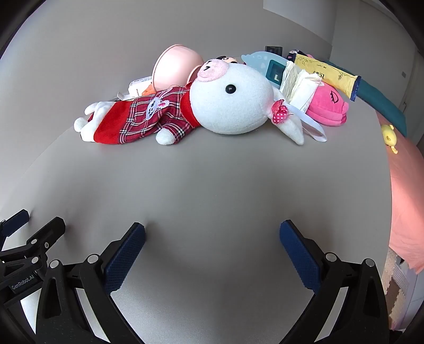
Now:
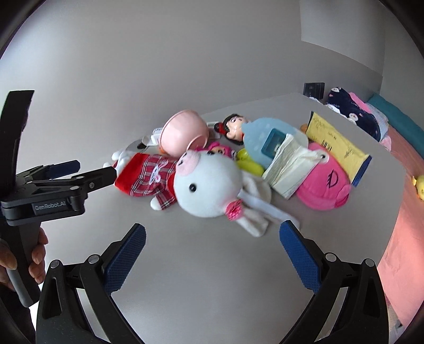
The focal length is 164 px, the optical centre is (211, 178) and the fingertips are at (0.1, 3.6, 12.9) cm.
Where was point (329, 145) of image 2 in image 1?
[320, 73]
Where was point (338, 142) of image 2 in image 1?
[329, 69]
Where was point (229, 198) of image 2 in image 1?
[270, 100]
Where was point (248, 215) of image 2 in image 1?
[291, 116]
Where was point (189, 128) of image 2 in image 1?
[187, 59]
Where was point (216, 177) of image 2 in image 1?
[255, 76]
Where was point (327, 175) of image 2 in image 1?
[329, 93]
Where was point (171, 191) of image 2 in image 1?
[186, 114]
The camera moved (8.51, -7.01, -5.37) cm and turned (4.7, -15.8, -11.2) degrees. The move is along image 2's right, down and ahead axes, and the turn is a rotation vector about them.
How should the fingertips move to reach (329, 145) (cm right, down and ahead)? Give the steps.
In image 1: (320, 73)
Lens distortion: too large to triangulate
Depth by eye ≈ 18.9 cm
Right of the camera ≈ 17.0 cm
Down from the camera ≈ -4.7 cm
From the fingertips = (right, down, depth) - fingertips = (17.0, -4.7, 18.9) - (0.1, 3.6, 12.9) = (16.9, -8.3, 6.0) cm
Between the fingers? no
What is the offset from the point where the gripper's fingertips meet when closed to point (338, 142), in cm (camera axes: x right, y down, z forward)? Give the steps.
In image 1: (329, 69)
Lens distortion: too large to triangulate
Depth by eye ≈ 17.1 cm
Right of the camera ≈ 17.4 cm
Down from the camera ≈ -4.9 cm
From the fingertips = (right, down, depth) - fingertips = (17.4, -4.9, 17.1) - (0.1, 3.6, 12.9) = (17.3, -8.5, 4.2) cm
Between the fingers? no
